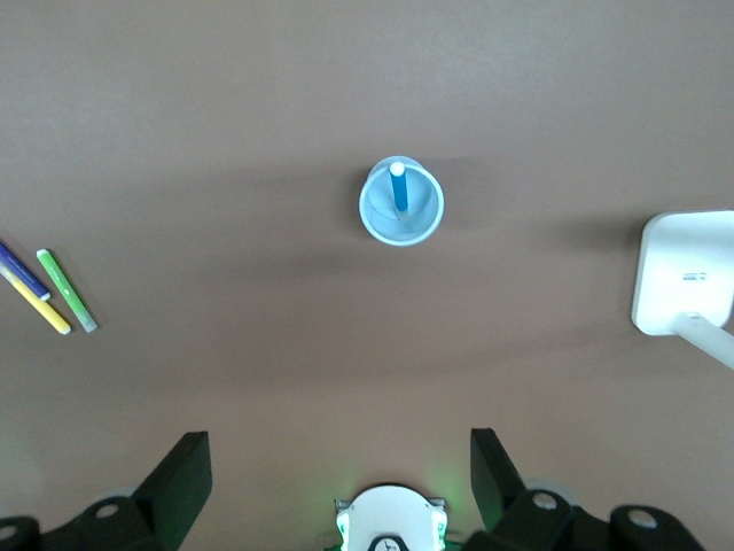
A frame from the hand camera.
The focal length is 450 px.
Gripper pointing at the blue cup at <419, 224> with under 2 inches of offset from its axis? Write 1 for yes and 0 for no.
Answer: 0
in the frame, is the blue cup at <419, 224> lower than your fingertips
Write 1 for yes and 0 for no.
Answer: 0
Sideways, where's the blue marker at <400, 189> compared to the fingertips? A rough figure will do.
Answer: right: 5 centimeters
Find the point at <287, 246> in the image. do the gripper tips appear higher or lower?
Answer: lower
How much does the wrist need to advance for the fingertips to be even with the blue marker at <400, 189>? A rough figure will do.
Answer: 34 centimeters
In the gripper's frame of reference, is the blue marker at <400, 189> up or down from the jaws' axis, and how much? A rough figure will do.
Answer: up: 12 centimeters
